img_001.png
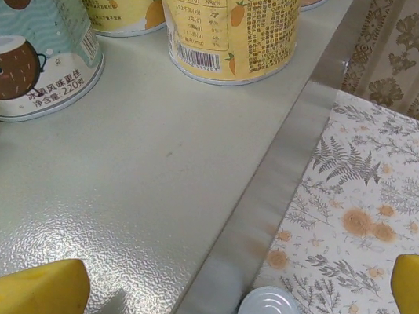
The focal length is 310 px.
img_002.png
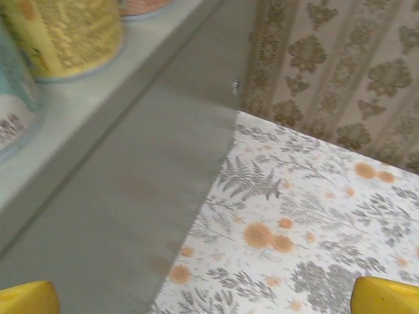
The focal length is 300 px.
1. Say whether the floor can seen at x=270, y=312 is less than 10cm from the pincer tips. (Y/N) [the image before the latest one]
N
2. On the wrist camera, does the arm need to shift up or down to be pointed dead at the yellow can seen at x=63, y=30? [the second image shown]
up
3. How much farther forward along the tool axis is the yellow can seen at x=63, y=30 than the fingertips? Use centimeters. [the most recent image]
9.1
